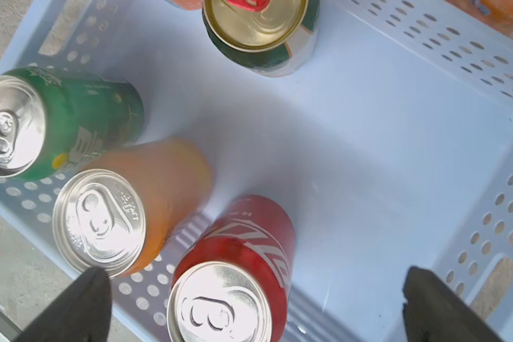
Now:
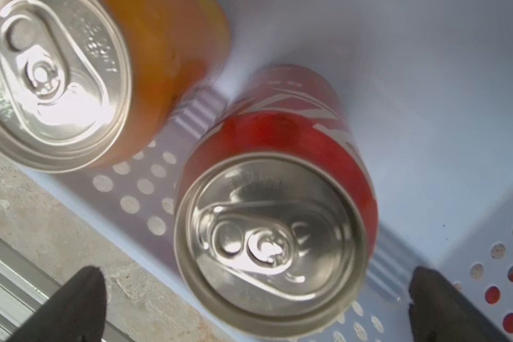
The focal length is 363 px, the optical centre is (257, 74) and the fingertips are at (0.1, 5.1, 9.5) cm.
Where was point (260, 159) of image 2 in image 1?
[215, 264]
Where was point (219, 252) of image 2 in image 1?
[193, 324]
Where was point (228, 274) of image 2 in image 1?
[198, 338]
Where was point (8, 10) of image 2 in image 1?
[84, 189]
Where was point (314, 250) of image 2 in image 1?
[246, 319]
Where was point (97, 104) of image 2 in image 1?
[127, 237]
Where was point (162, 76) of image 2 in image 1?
[162, 220]
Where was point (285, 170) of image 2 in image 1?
[228, 270]
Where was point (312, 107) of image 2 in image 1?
[252, 231]
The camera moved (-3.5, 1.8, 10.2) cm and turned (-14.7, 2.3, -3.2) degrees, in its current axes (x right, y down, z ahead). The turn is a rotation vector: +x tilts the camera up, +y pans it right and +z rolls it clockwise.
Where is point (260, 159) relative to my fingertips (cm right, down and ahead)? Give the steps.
In image 1: (215, 264)
Lens distortion: small
With the camera's turn undone = (215, 264) rotated by (14.7, -2.3, 3.2) degrees = (197, 155)
Shift in x = 197 − 260 = -63 px
Pixels from centre = 197 − 257 = -60 px
Depth = (focal length × move right − pixels from centre × move ahead) ÷ shift = (363 × (-3.5) − (-60) × 10.2) ÷ (-63) = (-1270.5 − (-612)) ÷ (-63) = -658.5 ÷ (-63) = 10.5 cm
Right of the camera ≈ 0.1 cm
Down from the camera ≈ 2.2 cm
Offset = (right, down, depth) − fingertips = (0.1, 2.2, 10.5) − (0.1, 5.1, 9.5) = (0.0, -2.9, 1.0) cm
Is that point where the fingertips would close? no
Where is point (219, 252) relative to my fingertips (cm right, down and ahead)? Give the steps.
In image 1: (193, 324)
Lens distortion: small, but non-square pixels can throw off triangulation
Depth ≈ 10.6 cm
Right of the camera ≈ -1.1 cm
Down from the camera ≈ 4.8 cm
Offset = (right, down, depth) − fingertips = (-1.1, 4.8, 10.6) − (0.1, 5.1, 9.5) = (-1.2, -0.3, 1.1) cm
Is that point where the fingertips would close? maybe
